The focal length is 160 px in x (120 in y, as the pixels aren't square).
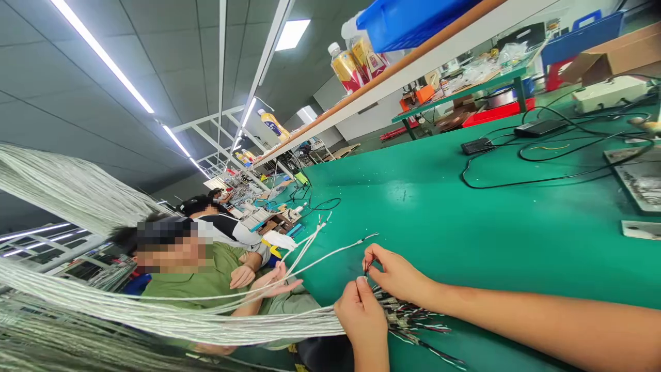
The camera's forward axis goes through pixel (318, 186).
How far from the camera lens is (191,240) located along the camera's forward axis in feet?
2.132

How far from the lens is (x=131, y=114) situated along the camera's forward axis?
87.95 inches

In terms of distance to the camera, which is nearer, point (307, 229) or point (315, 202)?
point (307, 229)

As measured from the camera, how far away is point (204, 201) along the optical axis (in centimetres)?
120.0

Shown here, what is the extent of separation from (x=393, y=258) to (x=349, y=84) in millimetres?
612

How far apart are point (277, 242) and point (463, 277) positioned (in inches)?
27.70

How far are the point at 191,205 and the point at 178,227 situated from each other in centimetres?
72.0

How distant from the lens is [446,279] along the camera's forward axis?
1.999 ft

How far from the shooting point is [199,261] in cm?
66.7

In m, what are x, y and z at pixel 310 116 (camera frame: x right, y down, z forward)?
(-0.027, -0.296, 0.521)

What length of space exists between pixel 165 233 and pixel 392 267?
2.448 feet

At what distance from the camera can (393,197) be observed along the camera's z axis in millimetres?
602

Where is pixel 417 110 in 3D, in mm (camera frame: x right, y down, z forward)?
(1234, -1268, 2052)

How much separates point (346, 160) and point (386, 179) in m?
0.706

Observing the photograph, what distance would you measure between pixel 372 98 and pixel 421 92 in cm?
235.1

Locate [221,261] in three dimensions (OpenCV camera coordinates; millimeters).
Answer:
(-437, 446, 734)

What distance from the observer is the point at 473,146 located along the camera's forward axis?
1.925 ft

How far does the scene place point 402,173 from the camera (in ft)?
2.420

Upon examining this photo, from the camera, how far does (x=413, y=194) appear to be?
0.583 metres
